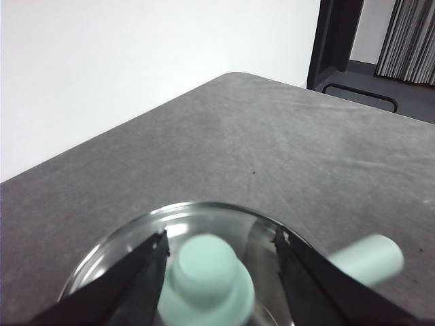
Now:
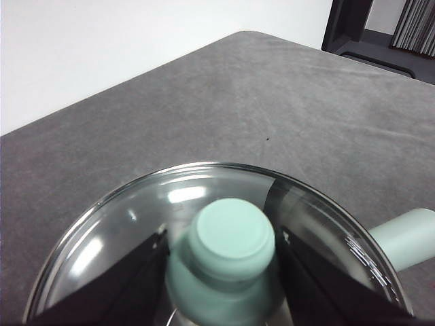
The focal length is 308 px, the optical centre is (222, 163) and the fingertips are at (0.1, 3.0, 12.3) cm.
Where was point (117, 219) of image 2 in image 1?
[117, 253]
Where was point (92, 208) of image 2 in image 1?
[97, 246]
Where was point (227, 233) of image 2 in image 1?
[202, 261]
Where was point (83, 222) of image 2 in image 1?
[90, 258]
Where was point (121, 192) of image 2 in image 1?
[120, 231]
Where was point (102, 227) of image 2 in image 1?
[106, 261]
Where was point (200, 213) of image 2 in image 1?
[181, 248]
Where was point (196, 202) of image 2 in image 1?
[182, 237]
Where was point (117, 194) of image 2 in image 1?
[117, 233]
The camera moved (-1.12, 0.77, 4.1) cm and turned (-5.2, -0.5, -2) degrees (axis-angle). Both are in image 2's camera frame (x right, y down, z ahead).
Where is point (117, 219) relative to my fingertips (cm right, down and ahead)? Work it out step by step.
In image 1: (117, 253)
Lens distortion: small
Without the rotation = (117, 253) rotated by (5.2, 0.5, 2) degrees = (120, 220)
Disparity in x = 120 − 117 = 3 px, too small to triangulate
Estimated depth ≈ 16.4 cm
Right of the camera = (x − centre x) × depth ÷ focal length = (117 − 222) × 16.4 ÷ 308 = -5.6 cm
Down from the camera = (y − centre y) × depth ÷ focal length = (219 − 163) × 16.4 ÷ 308 = 3.0 cm
From the fingertips = (right, down, depth) − fingertips = (-5.6, 3.0, 16.4) − (0.1, 3.0, 12.3) = (-5.7, 0.0, 4.1) cm
Is that point where the fingertips would close? no
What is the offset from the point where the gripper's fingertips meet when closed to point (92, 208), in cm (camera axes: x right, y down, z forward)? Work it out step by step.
In image 1: (97, 246)
Lens distortion: small
Without the rotation = (97, 246) rotated by (5.2, 0.5, 2) degrees = (100, 212)
Disparity in x = 100 − 92 = 8 px, too small to triangulate
Estimated depth ≈ 16.1 cm
Right of the camera = (x − centre x) × depth ÷ focal length = (92 − 222) × 16.1 ÷ 308 = -6.8 cm
Down from the camera = (y − centre y) × depth ÷ focal length = (208 − 163) × 16.1 ÷ 308 = 2.4 cm
From the fingertips = (right, down, depth) − fingertips = (-6.8, 2.4, 16.1) − (0.1, 3.0, 12.3) = (-6.9, -0.6, 3.8) cm
Is that point where the fingertips would close? no
